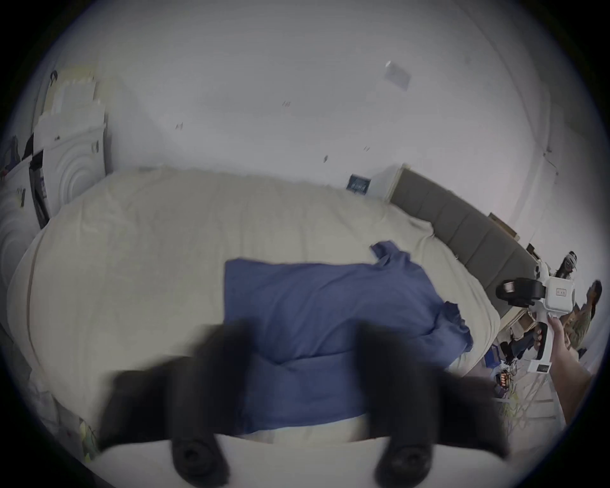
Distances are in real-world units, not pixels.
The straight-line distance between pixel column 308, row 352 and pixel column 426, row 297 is 40 centimeters.
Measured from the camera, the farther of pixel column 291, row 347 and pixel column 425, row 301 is pixel column 425, row 301.
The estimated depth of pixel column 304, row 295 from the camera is 38 centimeters.
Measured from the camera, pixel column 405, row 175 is 113 centimeters away.
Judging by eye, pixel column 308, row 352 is 28 centimeters from the camera.
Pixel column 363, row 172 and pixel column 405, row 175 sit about 32 centimeters from each other.
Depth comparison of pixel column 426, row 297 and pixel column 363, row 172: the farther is pixel column 363, row 172.
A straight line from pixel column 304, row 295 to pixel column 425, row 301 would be 37 centimeters long.
